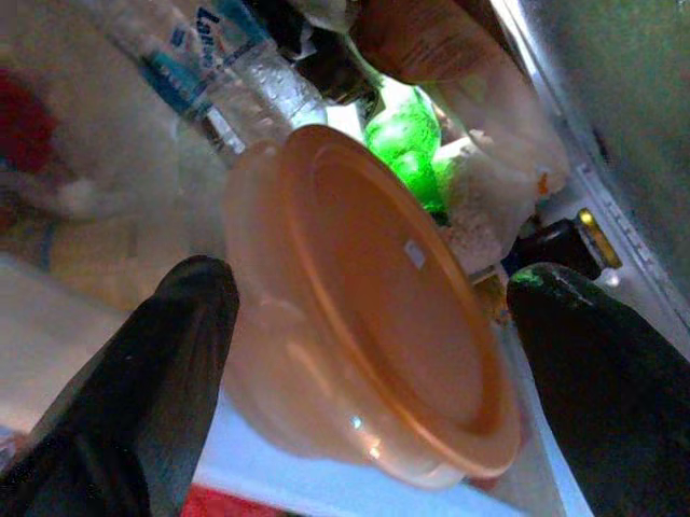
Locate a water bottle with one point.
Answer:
[232,65]

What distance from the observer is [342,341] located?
0.109 meters

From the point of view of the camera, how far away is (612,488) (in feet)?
0.225

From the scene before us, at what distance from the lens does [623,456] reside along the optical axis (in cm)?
6.6

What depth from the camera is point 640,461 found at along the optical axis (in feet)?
0.206

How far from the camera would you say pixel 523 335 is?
3.88 inches

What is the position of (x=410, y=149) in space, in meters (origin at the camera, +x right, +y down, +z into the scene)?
(0.051, -0.093, 0.375)

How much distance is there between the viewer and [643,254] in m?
0.437

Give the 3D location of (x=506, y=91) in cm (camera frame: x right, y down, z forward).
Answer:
(11.1, -11.9, 31.1)

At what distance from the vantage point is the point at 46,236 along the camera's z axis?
10.39 inches

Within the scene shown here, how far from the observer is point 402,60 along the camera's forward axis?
0.296 metres

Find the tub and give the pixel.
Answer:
(367, 312)

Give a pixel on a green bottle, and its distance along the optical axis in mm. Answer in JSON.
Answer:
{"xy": [404, 145], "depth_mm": 375}

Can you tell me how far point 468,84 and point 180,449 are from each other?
307mm

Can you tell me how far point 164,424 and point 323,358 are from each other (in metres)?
0.052

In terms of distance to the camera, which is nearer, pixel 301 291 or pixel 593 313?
pixel 593 313

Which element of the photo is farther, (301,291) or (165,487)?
(301,291)

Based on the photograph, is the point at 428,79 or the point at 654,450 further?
the point at 428,79

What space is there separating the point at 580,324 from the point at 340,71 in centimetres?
30.6

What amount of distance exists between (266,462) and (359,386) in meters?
0.054
